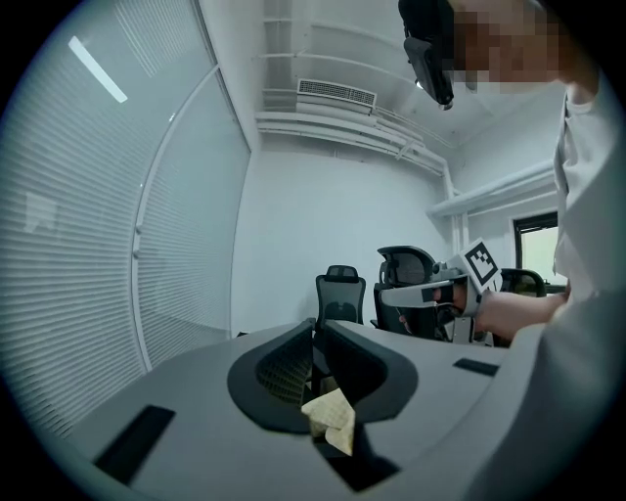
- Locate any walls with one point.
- (314,209)
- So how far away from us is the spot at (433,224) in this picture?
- Around 2.11 m.
